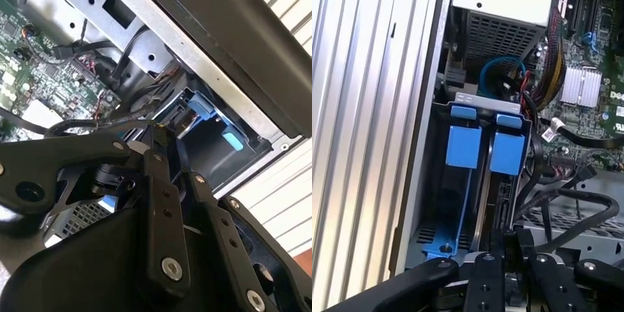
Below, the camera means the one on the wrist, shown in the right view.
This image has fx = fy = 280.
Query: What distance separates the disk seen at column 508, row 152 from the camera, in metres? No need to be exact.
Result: 0.18 m.
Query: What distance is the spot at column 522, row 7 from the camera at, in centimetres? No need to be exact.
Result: 17 cm.
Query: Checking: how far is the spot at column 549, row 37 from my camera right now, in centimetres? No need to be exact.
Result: 24 cm.
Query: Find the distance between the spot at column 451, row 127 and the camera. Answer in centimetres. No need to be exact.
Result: 18 cm.
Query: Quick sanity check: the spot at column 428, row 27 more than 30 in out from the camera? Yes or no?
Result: No.
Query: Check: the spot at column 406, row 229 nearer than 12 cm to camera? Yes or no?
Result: No.
